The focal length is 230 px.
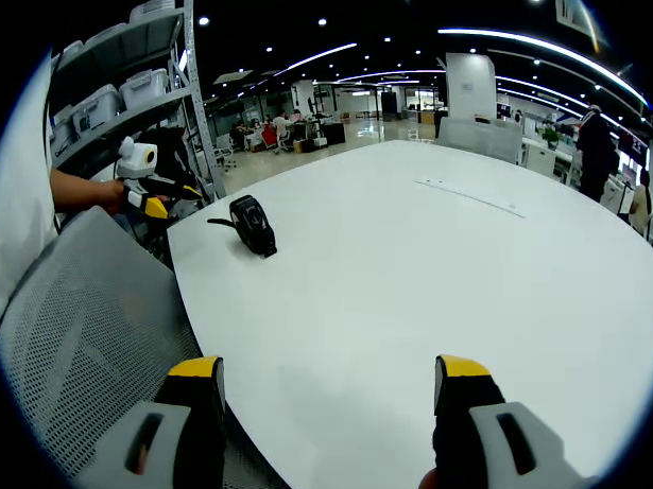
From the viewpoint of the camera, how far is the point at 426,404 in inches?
5.60

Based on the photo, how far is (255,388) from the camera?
176 millimetres

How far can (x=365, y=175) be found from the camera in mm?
616

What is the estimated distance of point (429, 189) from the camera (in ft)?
1.630

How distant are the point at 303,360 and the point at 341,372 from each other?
0.041 m

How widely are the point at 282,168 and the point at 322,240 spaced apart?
3.568 metres

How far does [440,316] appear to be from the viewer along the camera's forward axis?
0.216 metres

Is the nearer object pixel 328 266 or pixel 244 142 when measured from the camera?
pixel 328 266

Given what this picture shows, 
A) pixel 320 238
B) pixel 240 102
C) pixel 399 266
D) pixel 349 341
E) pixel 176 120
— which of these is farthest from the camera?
pixel 240 102

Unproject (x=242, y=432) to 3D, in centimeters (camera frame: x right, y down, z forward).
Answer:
(-7.7, 16.7, 13.8)

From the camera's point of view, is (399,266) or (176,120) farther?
(176,120)

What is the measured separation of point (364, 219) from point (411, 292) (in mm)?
192

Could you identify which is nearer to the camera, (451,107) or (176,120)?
(176,120)

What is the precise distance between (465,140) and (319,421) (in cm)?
126.1

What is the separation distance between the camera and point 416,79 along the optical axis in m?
4.715

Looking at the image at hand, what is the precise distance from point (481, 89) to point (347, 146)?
12.551ft

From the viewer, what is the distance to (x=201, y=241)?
0.440 meters

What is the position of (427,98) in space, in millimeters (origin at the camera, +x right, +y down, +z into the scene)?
(2790, -4159, 4869)

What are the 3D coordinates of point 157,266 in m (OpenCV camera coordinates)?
(-0.308, 0.037, 0.324)

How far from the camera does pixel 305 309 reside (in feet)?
0.840

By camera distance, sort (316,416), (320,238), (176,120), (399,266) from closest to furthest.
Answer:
(316,416)
(399,266)
(320,238)
(176,120)

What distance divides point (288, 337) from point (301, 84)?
6789 millimetres

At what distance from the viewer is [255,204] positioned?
343 millimetres
